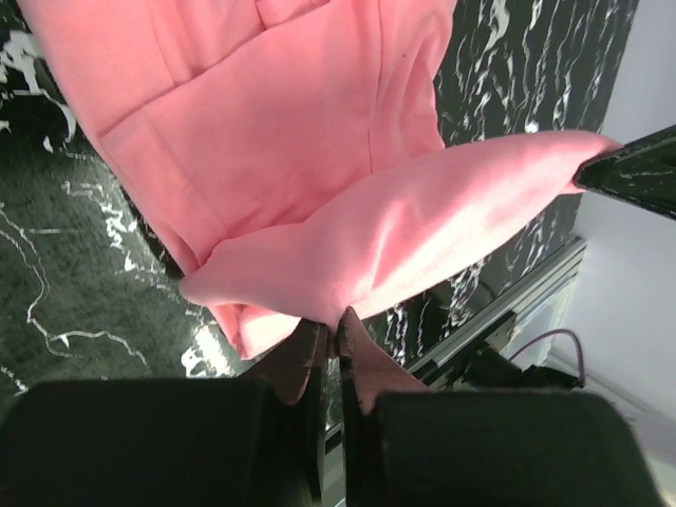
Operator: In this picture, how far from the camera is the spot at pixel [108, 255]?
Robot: approximately 21.5 centimetres
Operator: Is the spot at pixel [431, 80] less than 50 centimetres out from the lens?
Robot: yes
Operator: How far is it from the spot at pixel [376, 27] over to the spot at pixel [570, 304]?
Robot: approximately 72.0 centimetres
